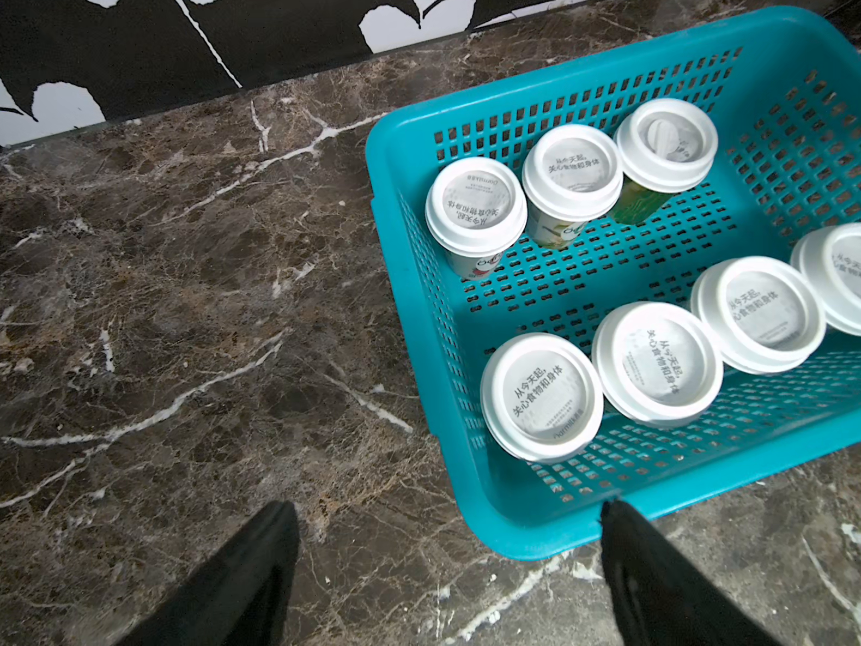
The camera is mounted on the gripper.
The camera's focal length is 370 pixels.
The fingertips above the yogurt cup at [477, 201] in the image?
No
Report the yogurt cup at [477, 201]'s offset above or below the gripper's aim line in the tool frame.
Up 1.3 inches
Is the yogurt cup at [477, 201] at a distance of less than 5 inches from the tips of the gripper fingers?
No
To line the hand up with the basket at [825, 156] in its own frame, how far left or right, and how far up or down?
Right 11.3 inches and up 2.3 inches
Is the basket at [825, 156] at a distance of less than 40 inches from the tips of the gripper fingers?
Yes
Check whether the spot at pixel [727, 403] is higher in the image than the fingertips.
Yes
